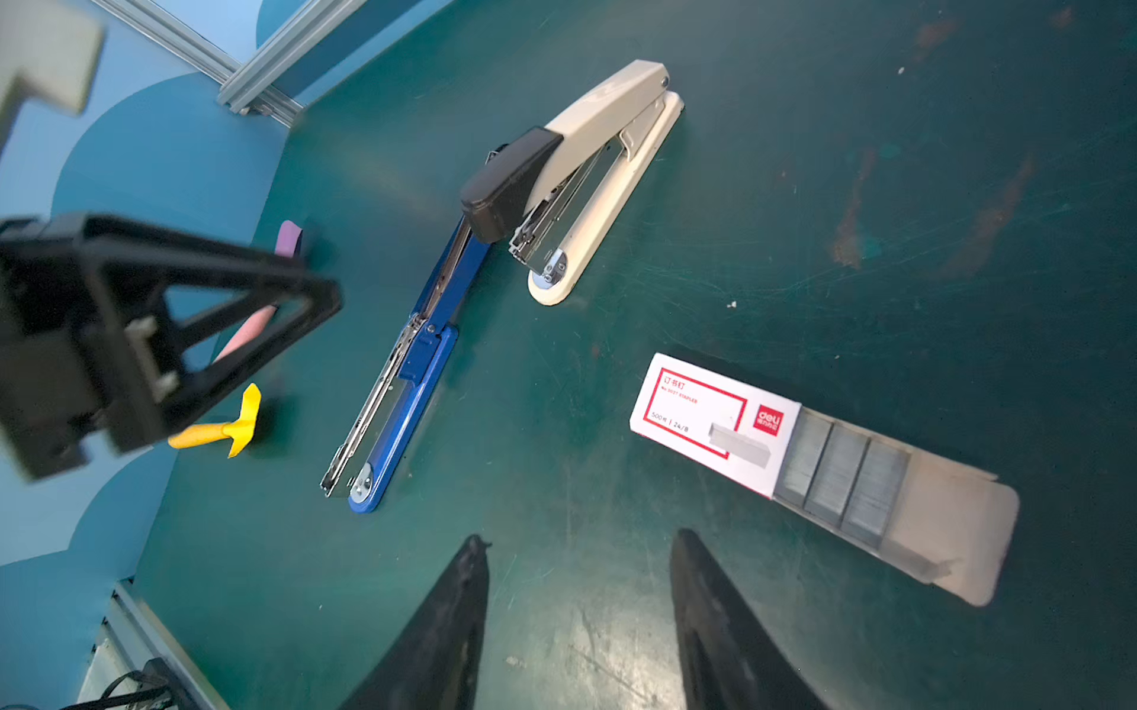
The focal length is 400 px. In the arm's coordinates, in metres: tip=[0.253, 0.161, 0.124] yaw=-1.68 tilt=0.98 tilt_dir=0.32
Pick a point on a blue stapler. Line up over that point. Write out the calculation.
Blue stapler: at (401, 374)
Where the gripper would land: (698, 524)
Offset right in the image ≈ -0.201 m
Offset up in the image ≈ 0.092 m
Image right, in the arm's axes = (cos(yaw), sin(yaw)) = (cos(-1.68), sin(-1.68)) = (-0.109, -0.994)
Image up, in the arm's axes = (-sin(yaw), cos(yaw)) = (0.994, -0.109)
Move = offset right × image right + offset up × image up = -0.201 × (-0.109, -0.994) + 0.092 × (0.994, -0.109) = (0.113, 0.190) m
Goal = tip + move = (0.253, 0.161) + (0.113, 0.190) = (0.366, 0.351) m
Distance to move = √(0.113² + 0.190²) = 0.221 m
Lined up before the move (within 0.02 m)? 0.221 ≥ 0.02, so no
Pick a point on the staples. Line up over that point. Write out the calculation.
Staples: at (842, 480)
Where the gripper would land: (698, 524)
Offset right in the image ≈ 0.060 m
Offset up in the image ≈ 0.017 m
Image right, in the arm's axes = (cos(yaw), sin(yaw)) = (cos(-1.68), sin(-1.68)) = (-0.109, -0.994)
Image up, in the arm's axes = (-sin(yaw), cos(yaw)) = (0.994, -0.109)
Move = offset right × image right + offset up × image up = 0.060 × (-0.109, -0.994) + 0.017 × (0.994, -0.109) = (0.010, -0.061) m
Goal = tip + move = (0.253, 0.161) + (0.010, -0.061) = (0.263, 0.100) m
Distance to move = √(0.010² + (-0.061)²) = 0.062 m
Lined up before the move (within 0.02 m)? 0.062 ≥ 0.02, so no
